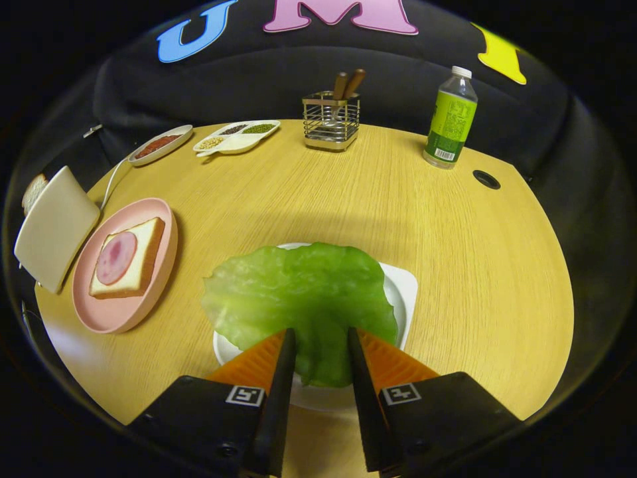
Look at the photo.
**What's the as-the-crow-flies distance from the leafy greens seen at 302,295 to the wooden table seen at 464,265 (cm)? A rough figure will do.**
16 centimetres

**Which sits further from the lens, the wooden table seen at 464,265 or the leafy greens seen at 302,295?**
the wooden table

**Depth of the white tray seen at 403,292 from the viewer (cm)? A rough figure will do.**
16 centimetres

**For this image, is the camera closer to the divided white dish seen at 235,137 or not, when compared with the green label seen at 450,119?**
nope

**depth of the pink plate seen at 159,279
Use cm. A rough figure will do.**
17 centimetres

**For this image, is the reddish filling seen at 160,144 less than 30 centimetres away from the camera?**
nope

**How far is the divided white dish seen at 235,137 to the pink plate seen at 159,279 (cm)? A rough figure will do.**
37 centimetres

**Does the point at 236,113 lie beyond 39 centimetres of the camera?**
yep

